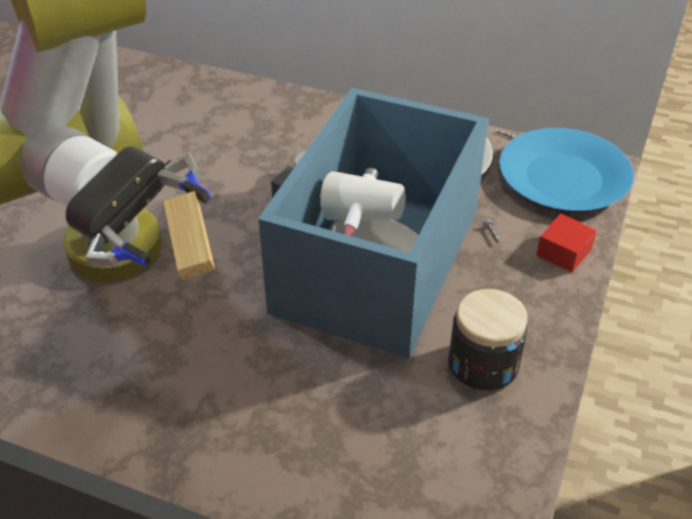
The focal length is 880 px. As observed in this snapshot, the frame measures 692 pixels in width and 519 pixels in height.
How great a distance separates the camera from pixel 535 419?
104.8 centimetres

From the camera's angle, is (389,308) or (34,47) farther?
(389,308)

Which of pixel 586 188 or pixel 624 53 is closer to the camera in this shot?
pixel 586 188

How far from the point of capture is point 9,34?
1.684 metres

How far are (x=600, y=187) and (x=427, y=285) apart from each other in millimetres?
404

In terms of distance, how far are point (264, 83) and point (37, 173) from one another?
2.376 feet

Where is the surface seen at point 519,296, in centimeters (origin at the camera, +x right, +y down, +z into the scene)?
(23.4, 4.9, 119.1)

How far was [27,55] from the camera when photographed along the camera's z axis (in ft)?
2.824

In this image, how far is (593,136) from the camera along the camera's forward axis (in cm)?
140.8

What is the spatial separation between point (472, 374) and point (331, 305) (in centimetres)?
19.3

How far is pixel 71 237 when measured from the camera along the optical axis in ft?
4.009

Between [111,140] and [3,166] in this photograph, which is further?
[111,140]

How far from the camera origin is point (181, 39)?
6.241 ft

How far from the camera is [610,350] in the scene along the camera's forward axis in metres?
2.066

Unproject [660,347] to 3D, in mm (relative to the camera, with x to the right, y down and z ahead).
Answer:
(733, 205, 2073)

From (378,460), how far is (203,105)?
762 millimetres

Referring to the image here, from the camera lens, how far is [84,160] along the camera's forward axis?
0.870 metres
